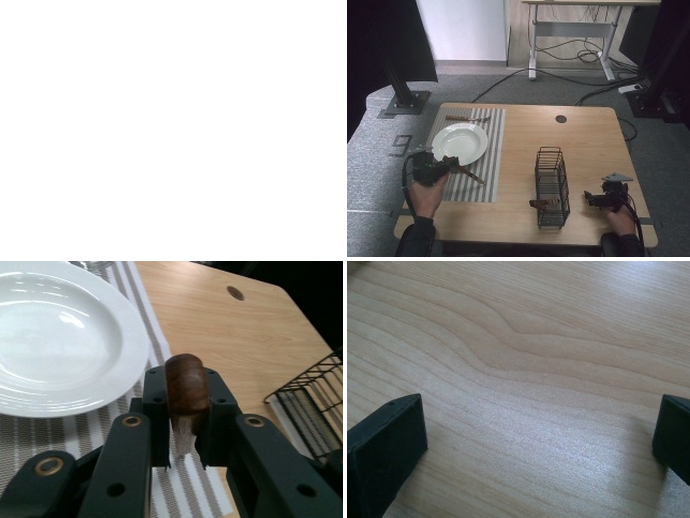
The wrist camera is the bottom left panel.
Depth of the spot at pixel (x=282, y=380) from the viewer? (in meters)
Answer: 0.424 metres
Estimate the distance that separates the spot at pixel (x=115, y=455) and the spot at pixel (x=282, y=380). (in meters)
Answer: 0.423 metres
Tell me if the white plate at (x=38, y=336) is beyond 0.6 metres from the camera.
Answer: No
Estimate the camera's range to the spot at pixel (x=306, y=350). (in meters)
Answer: 0.542 metres
